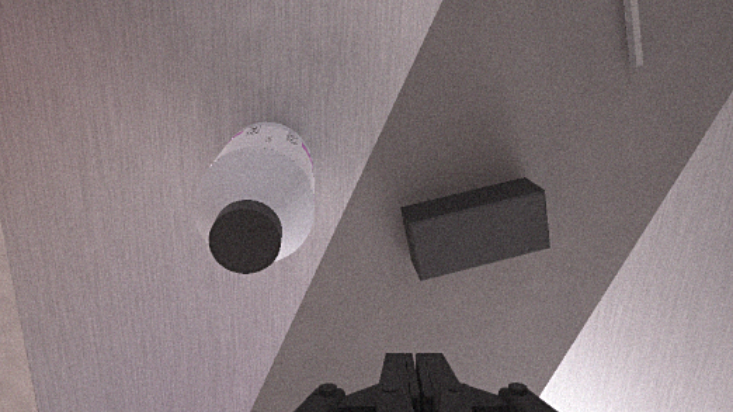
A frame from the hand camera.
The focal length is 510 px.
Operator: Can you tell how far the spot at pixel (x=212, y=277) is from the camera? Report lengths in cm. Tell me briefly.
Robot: Somewhere near 37.3 centimeters.
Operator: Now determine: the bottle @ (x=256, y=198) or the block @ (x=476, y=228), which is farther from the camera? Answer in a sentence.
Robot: That's the block.
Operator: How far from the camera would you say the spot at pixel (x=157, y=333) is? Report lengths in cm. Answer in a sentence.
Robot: I'd estimate 38.2 centimeters.
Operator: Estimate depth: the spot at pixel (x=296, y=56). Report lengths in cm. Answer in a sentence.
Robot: I'd estimate 33.2 centimeters.
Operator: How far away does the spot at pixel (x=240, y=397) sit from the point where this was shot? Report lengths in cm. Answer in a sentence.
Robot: Its depth is about 40.6 centimeters.
